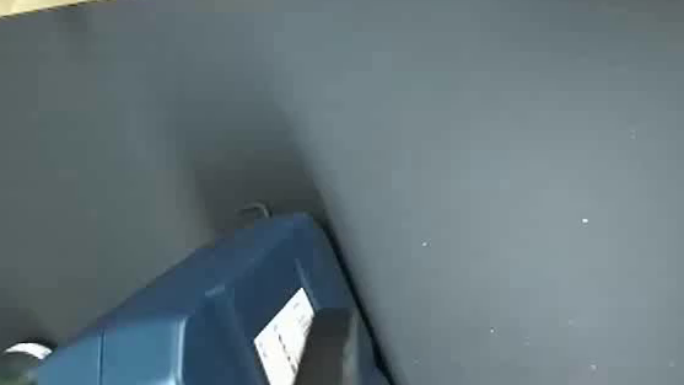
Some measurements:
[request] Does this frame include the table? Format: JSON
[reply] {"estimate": true}
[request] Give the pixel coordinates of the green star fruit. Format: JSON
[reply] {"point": null}
